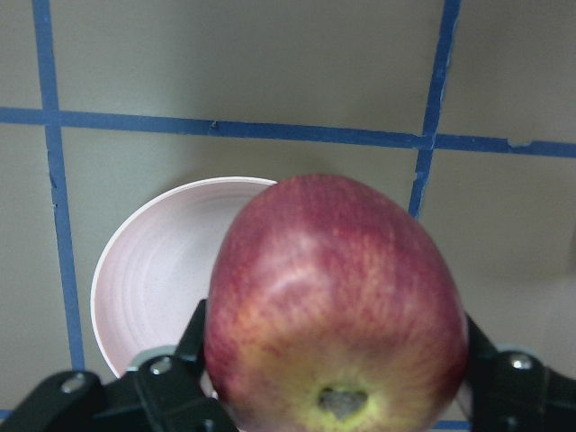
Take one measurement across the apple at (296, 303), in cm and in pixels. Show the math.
Actual size ≈ 6.4 cm
Endpoints: (207, 303), (460, 303)
Size in pixels = 460 - 207 = 253 px
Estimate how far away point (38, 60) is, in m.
0.250
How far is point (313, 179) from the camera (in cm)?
12.5
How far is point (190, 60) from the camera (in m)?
0.254
